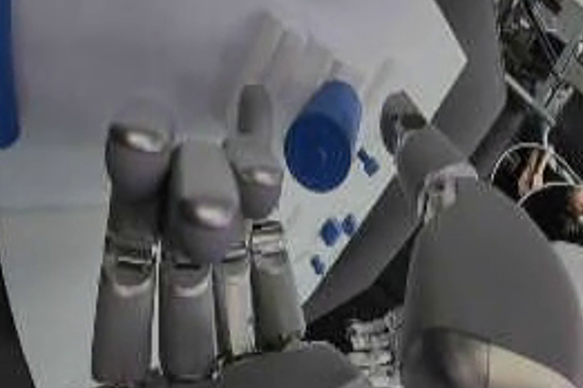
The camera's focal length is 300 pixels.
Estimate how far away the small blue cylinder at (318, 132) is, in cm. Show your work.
True size ≈ 3.0 cm
Opposite edges: (292, 124), (355, 145)
Size in pixels = sqrt((355 - 292)^2 + (145 - 124)^2) = 66 px
Distance from the camera = focal length * true size / size in pixels = 300 * 3.0 / 66 = 13.6 cm
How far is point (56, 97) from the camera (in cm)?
9.4
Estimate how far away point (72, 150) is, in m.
0.110
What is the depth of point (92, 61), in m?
0.097
